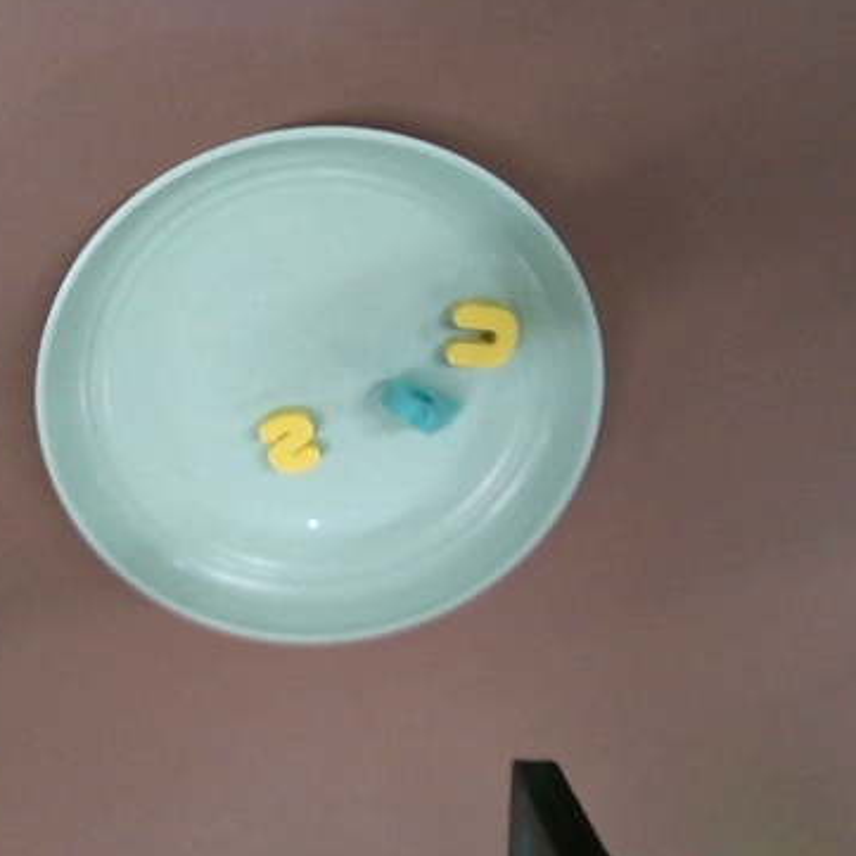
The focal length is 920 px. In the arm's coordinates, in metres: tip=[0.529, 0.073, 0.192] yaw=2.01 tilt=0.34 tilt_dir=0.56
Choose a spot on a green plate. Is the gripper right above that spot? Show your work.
Green plate: at (190, 328)
Going straight down, the gripper lands at: (252, 377)
Error right in the image: about -0.022 m
Error up in the image: about 0.020 m
Image right, in the arm's axes = (cos(yaw), sin(yaw)) = (cos(2.01), sin(2.01)) = (-0.425, 0.905)
Image up, in the arm's axes = (-sin(yaw), cos(yaw)) = (-0.905, -0.425)
Move = error right * image right + error up * image up = -0.022 * (-0.425, 0.905) + 0.020 * (-0.905, -0.425) = (-0.009, -0.028) m
Goal = tip + move = (0.529, 0.073) + (-0.009, -0.028) = (0.520, 0.045) m
Length of the move = sqrt((-0.009)^2 + (-0.028)^2) = 0.029 m
Lined up (within 0.02 m)? 0.029 >= 0.02, so no
